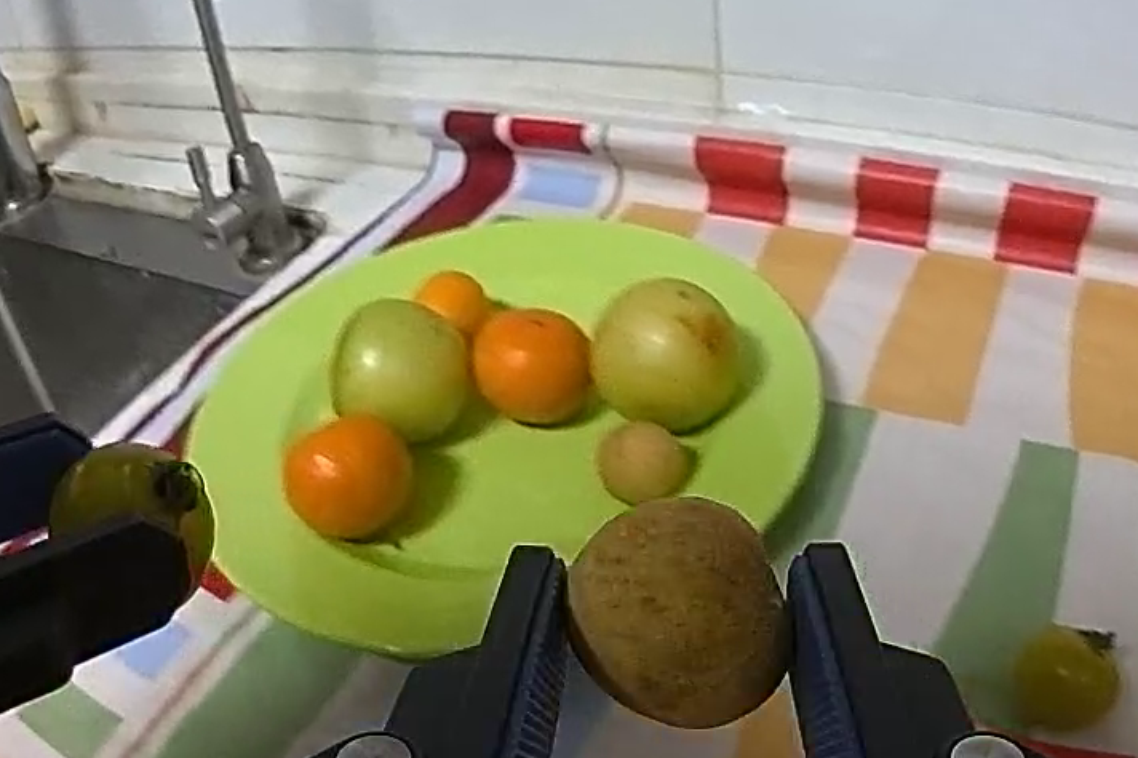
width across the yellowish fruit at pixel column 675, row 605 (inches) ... 1
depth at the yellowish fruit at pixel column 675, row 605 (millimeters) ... 108
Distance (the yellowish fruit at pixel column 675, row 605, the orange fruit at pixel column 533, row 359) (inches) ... 9
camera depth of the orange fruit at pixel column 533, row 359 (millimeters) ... 320
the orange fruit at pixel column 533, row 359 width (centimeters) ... 4
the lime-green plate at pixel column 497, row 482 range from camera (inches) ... 12
